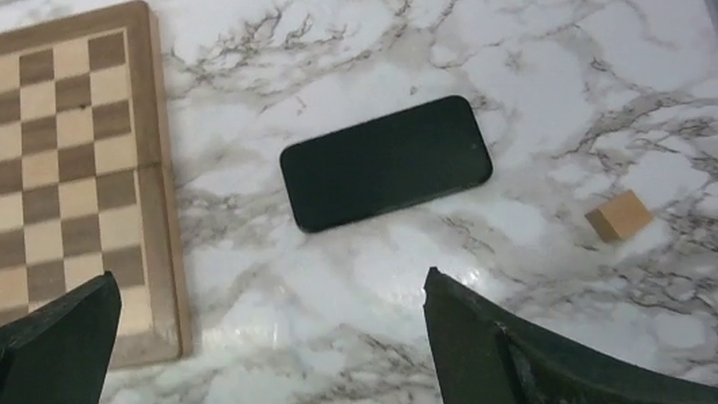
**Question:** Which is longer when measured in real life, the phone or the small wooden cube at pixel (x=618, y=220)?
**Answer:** the phone

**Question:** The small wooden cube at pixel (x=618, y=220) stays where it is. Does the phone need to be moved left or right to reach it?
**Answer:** right

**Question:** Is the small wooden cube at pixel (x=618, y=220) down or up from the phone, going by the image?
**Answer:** down

